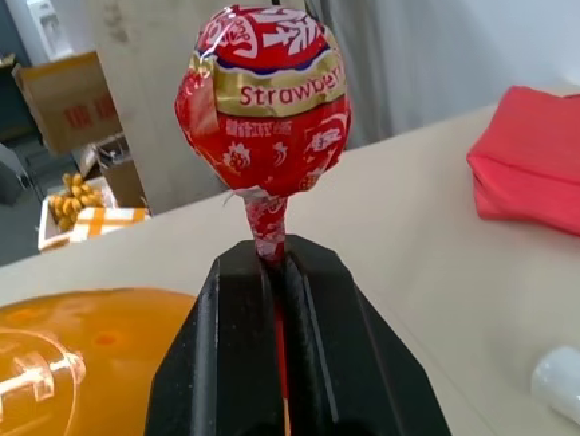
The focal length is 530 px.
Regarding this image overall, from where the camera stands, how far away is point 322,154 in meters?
0.081

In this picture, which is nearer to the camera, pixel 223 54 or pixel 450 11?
pixel 223 54

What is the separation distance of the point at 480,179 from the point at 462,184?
2.84 inches

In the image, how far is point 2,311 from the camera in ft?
0.425

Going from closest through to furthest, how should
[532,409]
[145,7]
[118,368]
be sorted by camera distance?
[118,368]
[532,409]
[145,7]

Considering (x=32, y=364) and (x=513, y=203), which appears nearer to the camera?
(x=32, y=364)

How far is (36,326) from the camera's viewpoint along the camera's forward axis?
0.120 m

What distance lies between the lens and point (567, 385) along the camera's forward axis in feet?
0.990

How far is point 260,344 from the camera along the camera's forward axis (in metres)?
0.068

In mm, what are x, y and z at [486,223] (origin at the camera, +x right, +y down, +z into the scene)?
(181, 5, 505)

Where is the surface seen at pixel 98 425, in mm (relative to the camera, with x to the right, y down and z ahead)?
(-36, 39, 95)

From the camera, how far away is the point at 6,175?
219 mm

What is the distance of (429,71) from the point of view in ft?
3.156

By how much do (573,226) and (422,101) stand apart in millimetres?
624

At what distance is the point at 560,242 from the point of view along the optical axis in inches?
17.85

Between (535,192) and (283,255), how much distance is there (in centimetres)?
42.7

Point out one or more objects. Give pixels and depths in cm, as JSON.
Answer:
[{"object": "candy", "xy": [263, 99], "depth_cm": 7.6}]

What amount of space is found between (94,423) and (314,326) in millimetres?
52
